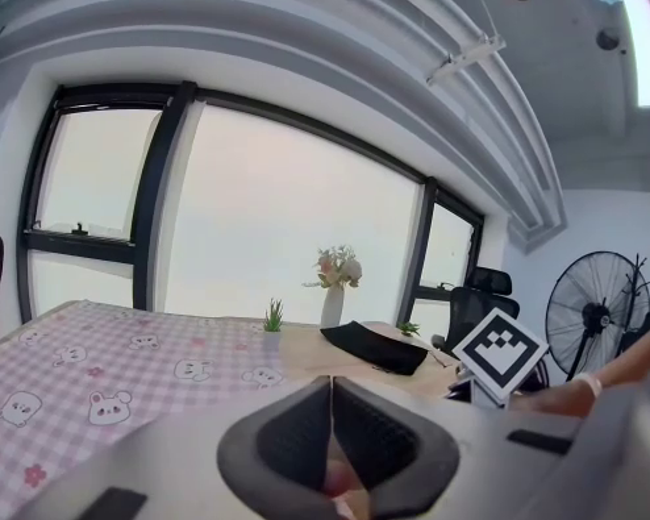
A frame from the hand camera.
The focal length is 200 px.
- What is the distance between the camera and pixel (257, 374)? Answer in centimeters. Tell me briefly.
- Along the camera's viewing axis, pixel (257, 374) is 40.0 centimeters out.
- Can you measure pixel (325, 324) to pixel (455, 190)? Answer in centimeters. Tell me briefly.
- The vector from pixel (325, 324) to pixel (455, 190) has a length of 155.9 centimeters.
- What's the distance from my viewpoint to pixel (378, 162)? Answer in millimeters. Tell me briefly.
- The z-distance from the camera to pixel (378, 162) is 1289 millimeters.
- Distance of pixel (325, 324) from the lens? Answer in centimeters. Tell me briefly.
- Pixel (325, 324) appears at a camera distance of 71.2 centimeters.
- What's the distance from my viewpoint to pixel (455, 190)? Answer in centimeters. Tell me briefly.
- The estimated depth of pixel (455, 190) from the camera is 145.1 centimeters.
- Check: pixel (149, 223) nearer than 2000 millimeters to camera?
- yes
